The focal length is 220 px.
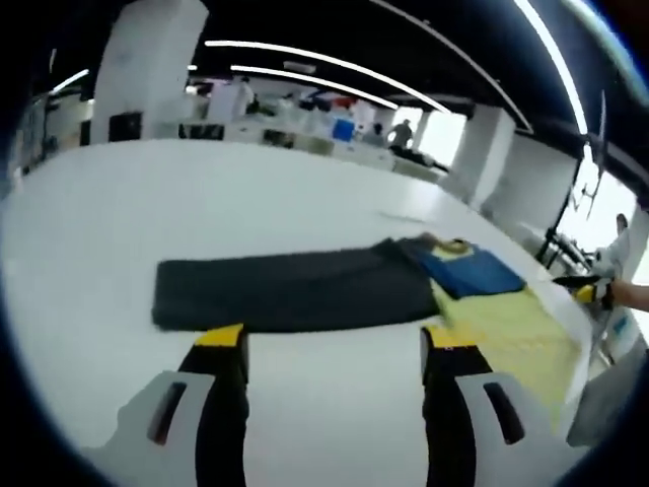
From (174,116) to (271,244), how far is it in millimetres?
2321

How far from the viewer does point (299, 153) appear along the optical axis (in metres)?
0.884

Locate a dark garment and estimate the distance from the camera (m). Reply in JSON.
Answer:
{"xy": [294, 291], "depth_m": 0.211}

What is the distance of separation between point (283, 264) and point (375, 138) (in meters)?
4.441

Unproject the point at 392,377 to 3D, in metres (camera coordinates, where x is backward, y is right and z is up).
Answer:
(-0.148, 0.050, -0.117)

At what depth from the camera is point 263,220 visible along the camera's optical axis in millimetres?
316

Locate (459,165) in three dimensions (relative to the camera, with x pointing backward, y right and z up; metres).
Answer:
(-3.779, 2.662, 1.512)

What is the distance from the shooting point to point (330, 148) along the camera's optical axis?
226.1cm

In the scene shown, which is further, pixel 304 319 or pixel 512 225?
pixel 512 225

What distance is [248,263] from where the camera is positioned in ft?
0.747

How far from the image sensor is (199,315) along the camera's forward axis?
0.151 meters

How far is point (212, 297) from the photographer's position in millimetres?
173

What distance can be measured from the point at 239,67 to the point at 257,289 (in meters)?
6.470

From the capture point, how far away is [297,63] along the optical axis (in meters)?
4.280

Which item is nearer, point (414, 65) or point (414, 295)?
point (414, 295)

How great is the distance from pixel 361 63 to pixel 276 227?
5.141 m

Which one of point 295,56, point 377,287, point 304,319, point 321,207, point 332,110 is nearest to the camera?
point 304,319

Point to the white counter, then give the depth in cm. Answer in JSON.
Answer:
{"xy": [152, 203], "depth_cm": 26.9}

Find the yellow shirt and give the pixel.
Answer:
[512, 330]

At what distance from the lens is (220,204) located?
1.067 ft
